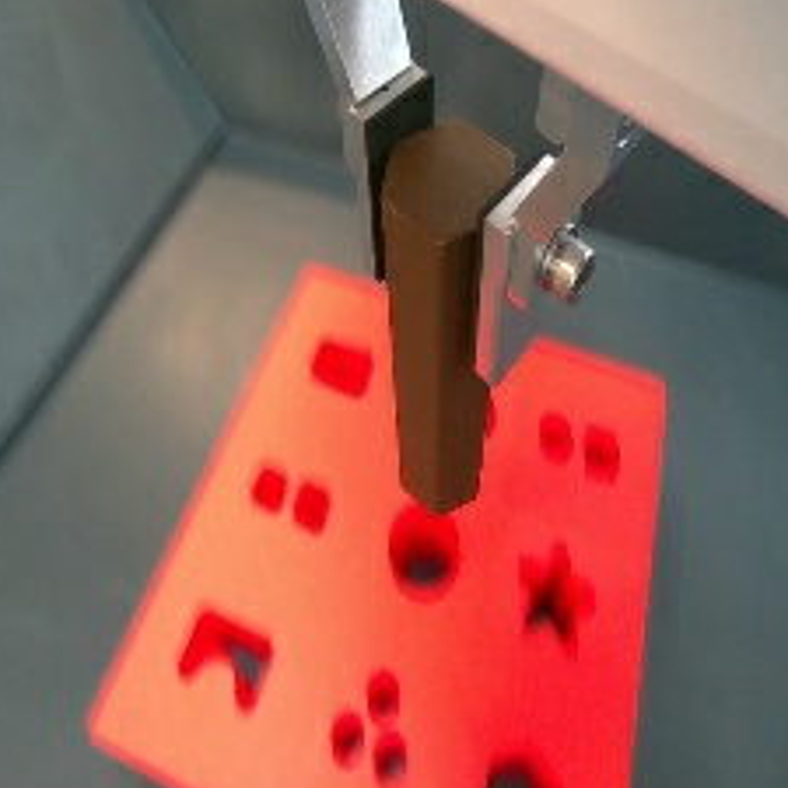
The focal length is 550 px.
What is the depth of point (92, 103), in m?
0.44
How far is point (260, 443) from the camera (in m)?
0.31
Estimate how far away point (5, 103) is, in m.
0.39
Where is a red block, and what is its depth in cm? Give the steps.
Location: (327, 663)
Edge pixels: (183, 521), (640, 669)
Apparent size = √((640 - 183)² + (669 - 521)²) = 480 px
Real size ≈ 23.3 cm
Depth = focal length · real size / apparent size = 550 · 23.3 / 480 = 26.7 cm
